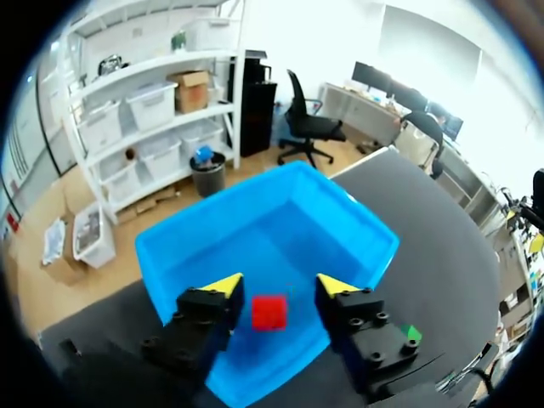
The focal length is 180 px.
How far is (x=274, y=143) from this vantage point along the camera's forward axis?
5.902ft

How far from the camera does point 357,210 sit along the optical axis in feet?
0.65

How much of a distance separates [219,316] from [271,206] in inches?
7.53

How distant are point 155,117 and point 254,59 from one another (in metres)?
0.99

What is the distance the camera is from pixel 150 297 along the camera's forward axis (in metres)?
0.15

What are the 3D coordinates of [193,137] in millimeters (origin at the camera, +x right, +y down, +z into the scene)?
(-606, -498, 1086)

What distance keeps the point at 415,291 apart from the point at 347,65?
3104mm

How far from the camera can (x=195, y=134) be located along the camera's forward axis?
113.0 centimetres

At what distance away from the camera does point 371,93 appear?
7.138 ft

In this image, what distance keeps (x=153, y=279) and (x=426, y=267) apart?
39.0cm

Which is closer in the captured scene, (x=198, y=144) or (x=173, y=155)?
(x=173, y=155)

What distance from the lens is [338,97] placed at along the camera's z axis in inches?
92.59

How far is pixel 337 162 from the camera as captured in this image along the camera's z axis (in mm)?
1812

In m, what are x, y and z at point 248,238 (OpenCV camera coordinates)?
(-0.040, 0.039, 0.227)

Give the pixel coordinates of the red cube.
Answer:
(269,311)

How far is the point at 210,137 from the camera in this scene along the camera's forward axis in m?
1.14

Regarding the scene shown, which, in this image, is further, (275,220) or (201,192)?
(201,192)
